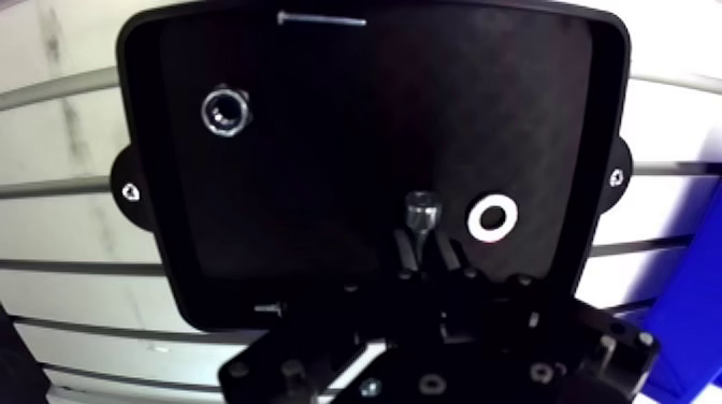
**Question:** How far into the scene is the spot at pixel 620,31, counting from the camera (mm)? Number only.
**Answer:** 125

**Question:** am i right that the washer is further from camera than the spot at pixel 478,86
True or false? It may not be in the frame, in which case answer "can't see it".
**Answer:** true

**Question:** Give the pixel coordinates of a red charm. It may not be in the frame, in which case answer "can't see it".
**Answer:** can't see it

